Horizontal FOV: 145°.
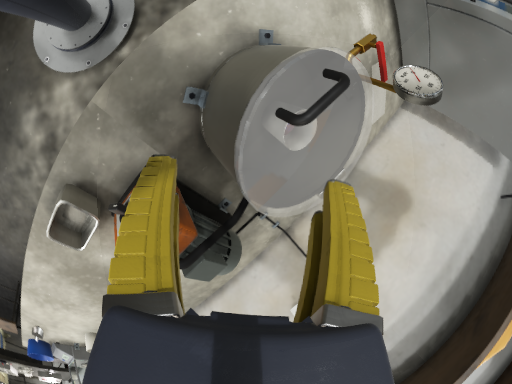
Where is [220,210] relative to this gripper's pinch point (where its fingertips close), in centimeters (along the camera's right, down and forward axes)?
(-8.0, 4.3, 33.0)

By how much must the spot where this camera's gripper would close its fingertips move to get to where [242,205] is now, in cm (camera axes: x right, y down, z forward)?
(-1.8, 2.2, 19.0)

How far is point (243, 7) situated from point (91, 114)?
300 mm

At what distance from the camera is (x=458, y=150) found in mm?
500

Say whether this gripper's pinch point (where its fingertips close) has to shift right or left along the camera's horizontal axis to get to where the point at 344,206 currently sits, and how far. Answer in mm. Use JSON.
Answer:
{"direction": "right", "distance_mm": 57}

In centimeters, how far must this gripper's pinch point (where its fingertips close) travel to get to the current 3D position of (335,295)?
9.7

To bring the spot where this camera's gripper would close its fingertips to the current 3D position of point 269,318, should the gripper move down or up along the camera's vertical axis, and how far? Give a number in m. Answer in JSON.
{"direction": "down", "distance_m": 0.038}

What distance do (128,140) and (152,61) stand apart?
135 millimetres

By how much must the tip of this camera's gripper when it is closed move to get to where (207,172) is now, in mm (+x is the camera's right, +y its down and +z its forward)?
(-97, -42, 266)

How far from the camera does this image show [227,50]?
0.918 ft

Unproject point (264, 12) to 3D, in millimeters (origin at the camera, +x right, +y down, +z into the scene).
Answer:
(15, -318, 259)

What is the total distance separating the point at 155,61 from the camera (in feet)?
0.768

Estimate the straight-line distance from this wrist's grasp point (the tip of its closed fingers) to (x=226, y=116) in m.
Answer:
0.137

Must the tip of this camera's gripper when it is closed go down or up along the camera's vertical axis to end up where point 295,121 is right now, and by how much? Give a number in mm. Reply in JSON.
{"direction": "up", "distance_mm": 68}

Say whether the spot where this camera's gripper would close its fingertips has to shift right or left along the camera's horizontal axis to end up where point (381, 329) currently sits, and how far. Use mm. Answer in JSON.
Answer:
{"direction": "right", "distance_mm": 47}

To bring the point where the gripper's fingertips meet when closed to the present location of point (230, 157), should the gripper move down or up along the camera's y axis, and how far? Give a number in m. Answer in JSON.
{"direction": "up", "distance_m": 0.045}

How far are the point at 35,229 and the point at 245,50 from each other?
1.772 ft

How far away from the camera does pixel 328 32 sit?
338mm

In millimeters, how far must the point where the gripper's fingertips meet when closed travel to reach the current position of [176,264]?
73

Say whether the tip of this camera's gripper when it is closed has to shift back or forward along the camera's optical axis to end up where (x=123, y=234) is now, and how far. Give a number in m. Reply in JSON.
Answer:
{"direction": "back", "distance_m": 0.078}
